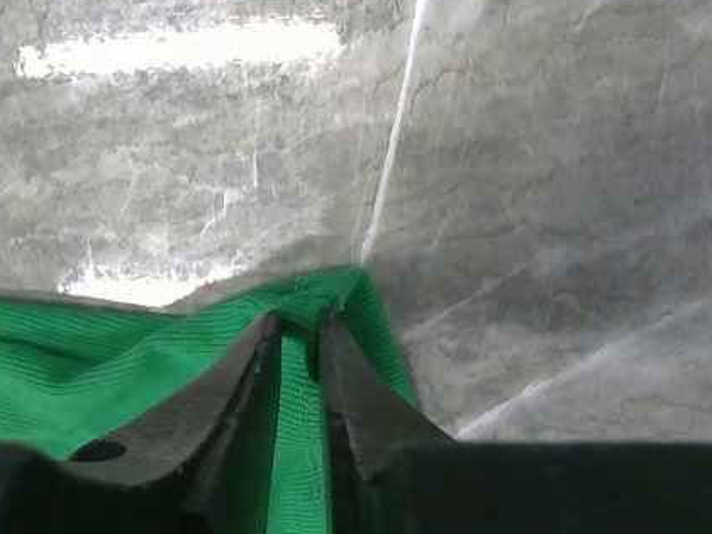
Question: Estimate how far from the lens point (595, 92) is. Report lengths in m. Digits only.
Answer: 0.143

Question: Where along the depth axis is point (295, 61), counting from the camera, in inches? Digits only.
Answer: 6.0

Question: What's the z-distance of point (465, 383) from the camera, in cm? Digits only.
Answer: 17.3

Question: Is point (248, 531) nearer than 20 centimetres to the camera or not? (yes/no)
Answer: Yes

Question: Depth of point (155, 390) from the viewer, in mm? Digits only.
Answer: 189

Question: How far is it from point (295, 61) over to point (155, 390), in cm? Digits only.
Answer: 10.1

